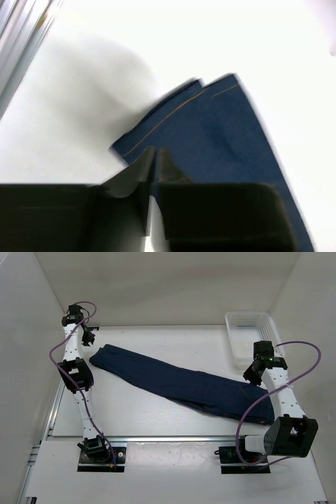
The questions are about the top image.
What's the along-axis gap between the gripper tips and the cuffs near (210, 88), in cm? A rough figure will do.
~10 cm

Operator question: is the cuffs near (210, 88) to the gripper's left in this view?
no

